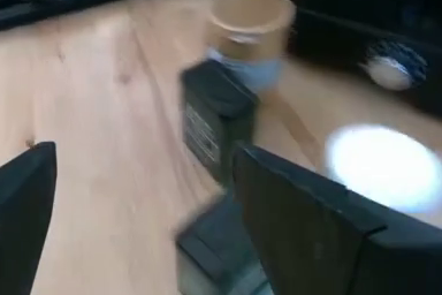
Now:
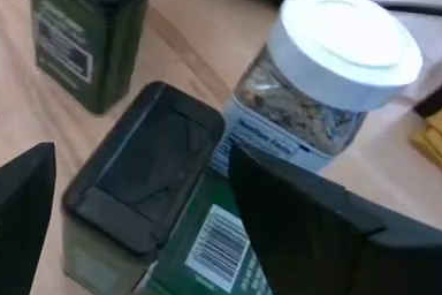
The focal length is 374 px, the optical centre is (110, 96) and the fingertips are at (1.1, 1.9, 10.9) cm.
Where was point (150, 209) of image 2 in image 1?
[224, 253]
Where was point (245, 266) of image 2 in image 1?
out of view
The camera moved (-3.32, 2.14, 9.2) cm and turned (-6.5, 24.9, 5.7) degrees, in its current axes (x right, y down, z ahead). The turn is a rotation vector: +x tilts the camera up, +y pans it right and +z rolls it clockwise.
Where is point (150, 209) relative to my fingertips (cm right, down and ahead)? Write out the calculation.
Match in image 1: (224, 253)
Lens distortion: small
Corrected for the turn = (224, 253) rotated by (6.5, -24.9, -5.7) degrees = (69, 196)
Disparity in x = 69 - 150 = -81 px
Pixels from centre = 69 - 110 = -41 px
Depth = (focal length * move right - pixels from centre * move ahead) / disparity = (374 * (-3.32) - (-41) * 9.2) / (-81) = (-1241.68 - (-377.2)) / (-81) = -864.48 / (-81) = 10.7 cm
Right of the camera = (x - centre x) * depth / focal length = (150 - 110) * 10.7 / 374 = 1.1 cm
Down from the camera = (y - centre y) * depth / focal length = (209 - 96) * 10.7 / 374 = 3.2 cm
Offset = (right, down, depth) - fingertips = (1.1, 3.2, 10.7) - (1.1, 1.9, 10.9) = (0.0, 1.3, -0.2) cm
If I closed now, would that point be between the fingertips? maybe
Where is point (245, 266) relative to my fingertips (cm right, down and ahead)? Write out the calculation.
Match in image 1: out of view, so can't triangulate
Estimated depth ≈ 14.4 cm
Right of the camera = (x - centre x) * depth / focal length = (245 - 110) * 14.4 / 374 = 5.2 cm
Down from the camera = (y - centre y) * depth / focal length = (266 - 96) * 14.4 / 374 = 6.5 cm
Offset = (right, down, depth) - fingertips = (5.2, 6.5, 14.4) - (1.1, 1.9, 10.9) = (4.1, 4.6, 3.5) cm
If I closed now, would that point be between the fingertips? no
